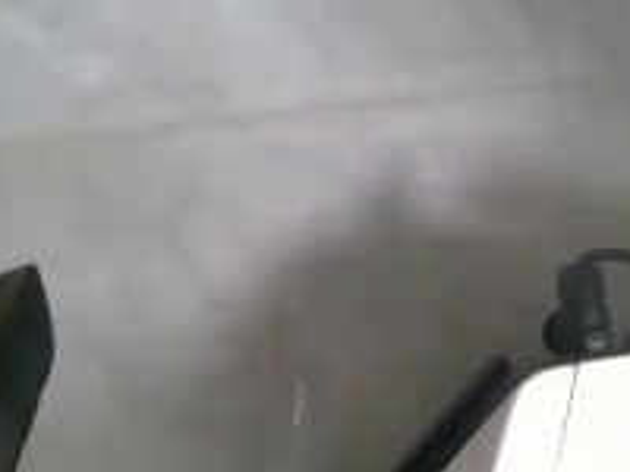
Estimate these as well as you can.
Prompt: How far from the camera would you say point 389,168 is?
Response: About 76.7 centimeters

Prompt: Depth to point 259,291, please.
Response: About 75.5 centimeters

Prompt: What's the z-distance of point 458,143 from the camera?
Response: About 77.1 centimeters

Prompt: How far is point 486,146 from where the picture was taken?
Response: About 77.1 centimeters

